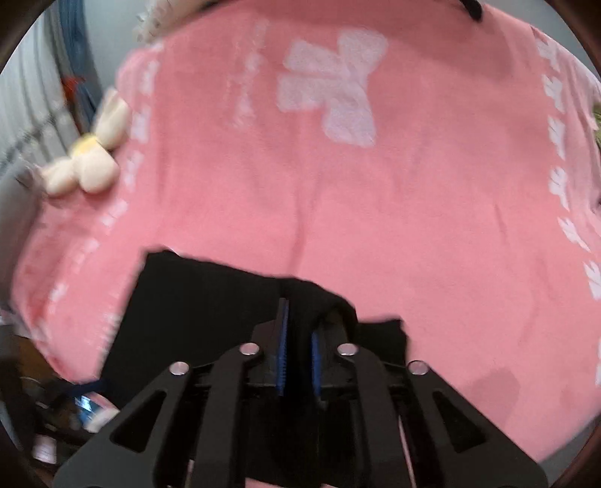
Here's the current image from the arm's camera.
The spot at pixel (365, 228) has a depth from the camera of 0.340 metres.
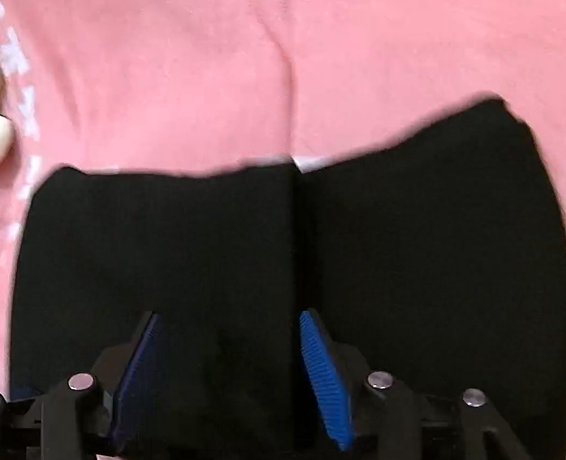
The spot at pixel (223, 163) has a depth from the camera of 0.271 metres.
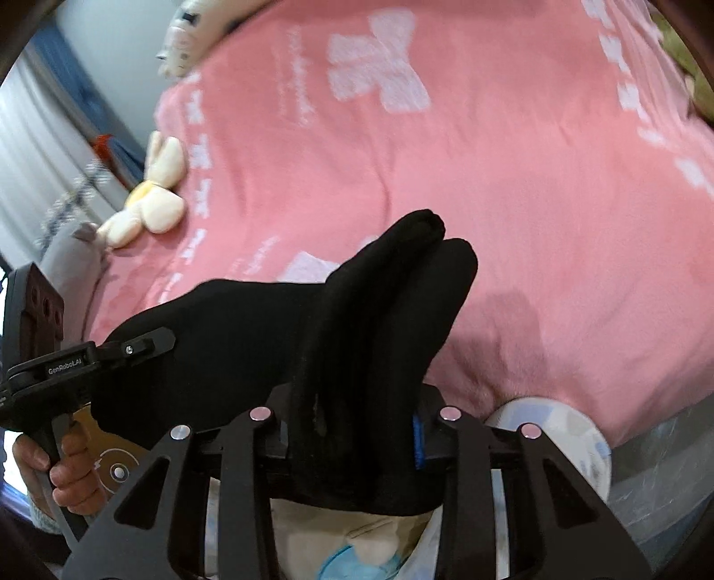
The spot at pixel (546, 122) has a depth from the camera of 0.318 metres.
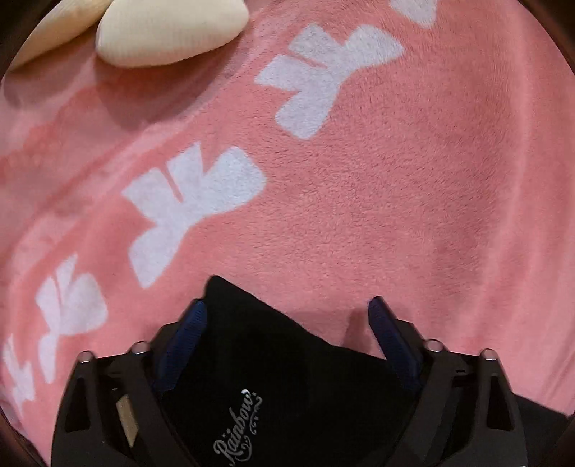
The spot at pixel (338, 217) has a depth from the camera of 0.153 metres.
